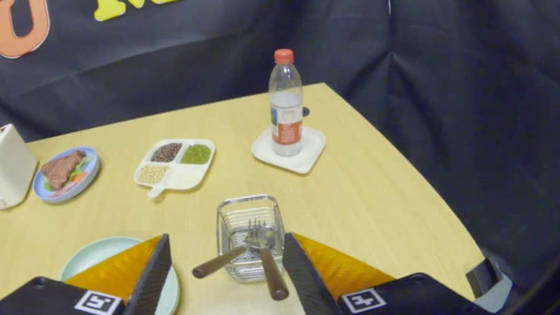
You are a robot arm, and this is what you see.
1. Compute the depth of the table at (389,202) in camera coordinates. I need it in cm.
Looks like 39.5 centimetres.
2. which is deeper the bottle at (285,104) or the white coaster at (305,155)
Looks like the white coaster.
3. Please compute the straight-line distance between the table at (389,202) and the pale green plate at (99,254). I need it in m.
Roughly 0.476 metres in a straight line.
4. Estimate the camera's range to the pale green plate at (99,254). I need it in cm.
Roughly 29.2 centimetres.
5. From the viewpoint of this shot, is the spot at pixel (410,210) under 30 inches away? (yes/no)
yes
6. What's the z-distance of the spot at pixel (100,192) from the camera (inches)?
Depth: 16.6 inches.
